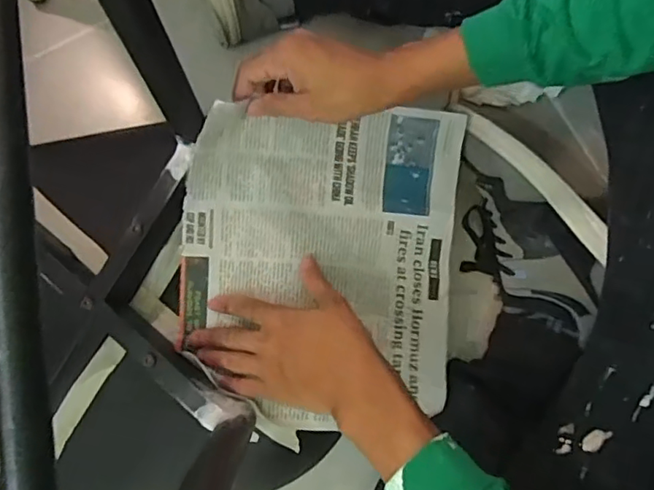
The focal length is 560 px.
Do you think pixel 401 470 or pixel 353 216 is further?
pixel 353 216

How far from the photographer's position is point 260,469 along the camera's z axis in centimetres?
58.4

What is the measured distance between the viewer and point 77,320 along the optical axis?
1.724 feet

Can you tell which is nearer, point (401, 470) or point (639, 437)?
point (401, 470)

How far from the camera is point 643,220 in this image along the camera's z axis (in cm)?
44.2

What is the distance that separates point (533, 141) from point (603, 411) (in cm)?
32.8

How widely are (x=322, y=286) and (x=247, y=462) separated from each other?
0.228m

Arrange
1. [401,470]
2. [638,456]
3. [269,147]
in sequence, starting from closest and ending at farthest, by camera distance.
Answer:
[401,470]
[638,456]
[269,147]

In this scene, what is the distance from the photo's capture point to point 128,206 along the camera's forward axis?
583mm

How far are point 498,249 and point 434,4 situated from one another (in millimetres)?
261

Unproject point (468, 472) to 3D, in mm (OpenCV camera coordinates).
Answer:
(93, 150, 368)

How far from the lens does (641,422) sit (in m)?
0.418

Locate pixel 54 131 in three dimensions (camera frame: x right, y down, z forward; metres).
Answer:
(-0.321, -0.133, 0.658)

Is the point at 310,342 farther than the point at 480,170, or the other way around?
the point at 480,170

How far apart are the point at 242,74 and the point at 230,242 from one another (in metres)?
0.155

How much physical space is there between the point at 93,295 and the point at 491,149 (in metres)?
0.397

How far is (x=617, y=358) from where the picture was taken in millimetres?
427

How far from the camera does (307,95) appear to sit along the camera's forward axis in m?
0.463

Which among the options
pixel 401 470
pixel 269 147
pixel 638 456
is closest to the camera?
pixel 401 470

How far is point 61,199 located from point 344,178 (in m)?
0.311

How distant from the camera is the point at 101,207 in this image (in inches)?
23.25

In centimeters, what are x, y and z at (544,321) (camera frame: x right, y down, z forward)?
(20.9, 7.4, 53.7)

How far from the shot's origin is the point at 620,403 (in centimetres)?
42.3
